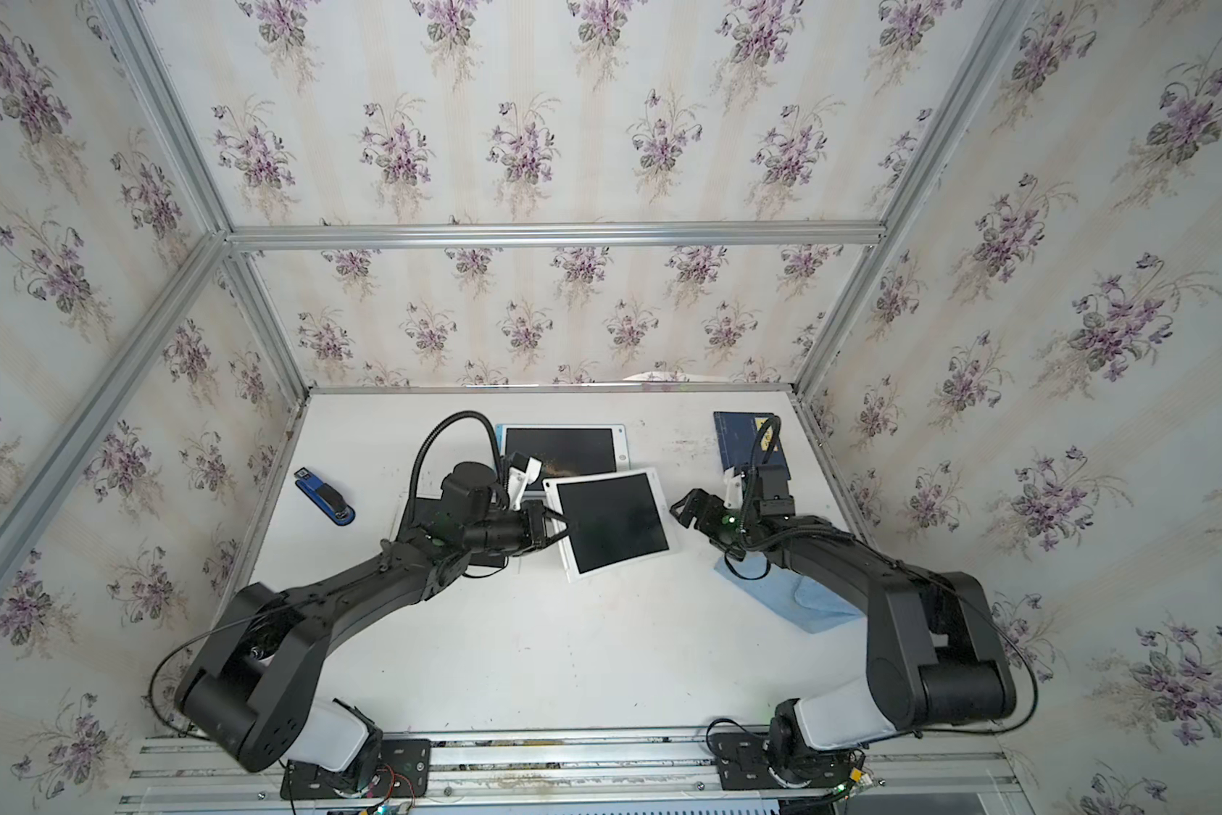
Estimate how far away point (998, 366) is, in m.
0.785
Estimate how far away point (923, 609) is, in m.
0.498
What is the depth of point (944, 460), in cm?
88.4
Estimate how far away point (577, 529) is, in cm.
79.4
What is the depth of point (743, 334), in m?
1.195
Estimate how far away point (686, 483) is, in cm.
110.2
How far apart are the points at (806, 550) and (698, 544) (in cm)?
37.0
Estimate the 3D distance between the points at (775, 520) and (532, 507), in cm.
32.3
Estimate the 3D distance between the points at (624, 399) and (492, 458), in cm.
58.3
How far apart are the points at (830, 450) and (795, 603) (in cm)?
44.3
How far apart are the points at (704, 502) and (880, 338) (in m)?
0.525
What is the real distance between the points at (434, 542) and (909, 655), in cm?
49.6
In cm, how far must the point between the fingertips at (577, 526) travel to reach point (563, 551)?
4.4
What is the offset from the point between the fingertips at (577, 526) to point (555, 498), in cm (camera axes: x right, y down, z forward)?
-3.3, -4.2, 0.6
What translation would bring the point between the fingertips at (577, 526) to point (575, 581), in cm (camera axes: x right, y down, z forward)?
-0.4, 7.6, -2.7
